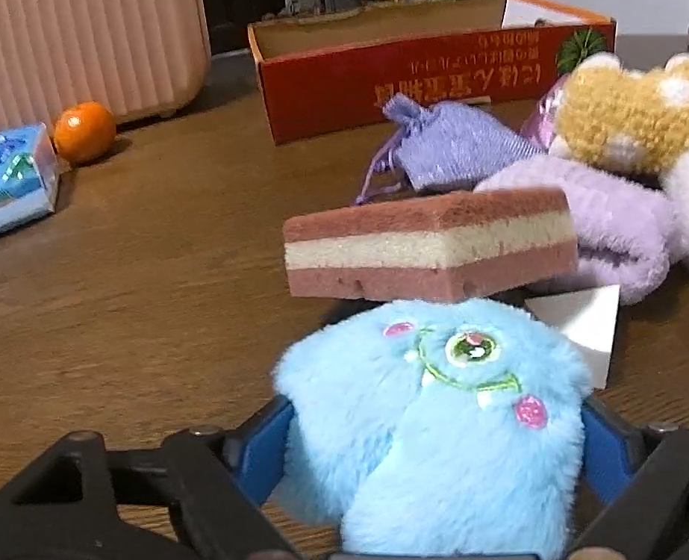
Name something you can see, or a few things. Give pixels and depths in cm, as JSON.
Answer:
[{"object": "pink ribbed suitcase", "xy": [74, 13], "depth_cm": 46.4}, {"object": "purple drawstring pouch", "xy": [454, 147], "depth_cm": 28.9}, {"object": "pink-and-cream layered sponge", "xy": [432, 244], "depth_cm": 17.1}, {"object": "lilac plush", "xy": [611, 214], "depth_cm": 20.9}, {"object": "fluffy light-blue monster plush", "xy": [425, 401], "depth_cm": 12.7}, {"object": "brown table", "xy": [104, 304], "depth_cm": 28.9}]

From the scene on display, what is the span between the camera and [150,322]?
0.269 meters

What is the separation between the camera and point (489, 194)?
174 mm

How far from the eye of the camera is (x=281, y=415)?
131 millimetres

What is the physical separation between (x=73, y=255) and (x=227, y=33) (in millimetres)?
4620

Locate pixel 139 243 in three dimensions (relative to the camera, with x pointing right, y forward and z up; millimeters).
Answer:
(-131, 339, 22)

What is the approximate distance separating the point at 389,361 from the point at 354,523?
42 mm

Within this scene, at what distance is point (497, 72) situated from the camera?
436 mm

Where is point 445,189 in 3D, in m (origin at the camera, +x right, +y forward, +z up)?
(0.051, 0.282, 0.047)

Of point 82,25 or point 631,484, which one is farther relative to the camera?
point 82,25

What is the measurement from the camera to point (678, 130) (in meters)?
0.222

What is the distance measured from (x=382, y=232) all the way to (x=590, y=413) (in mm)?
96

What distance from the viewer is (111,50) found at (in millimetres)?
494

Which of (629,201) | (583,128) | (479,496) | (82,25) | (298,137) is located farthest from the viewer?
(82,25)

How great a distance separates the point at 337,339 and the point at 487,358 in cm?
4.0

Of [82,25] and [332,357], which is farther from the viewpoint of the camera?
[82,25]

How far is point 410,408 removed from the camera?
12.7 cm

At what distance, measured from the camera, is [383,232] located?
191 mm
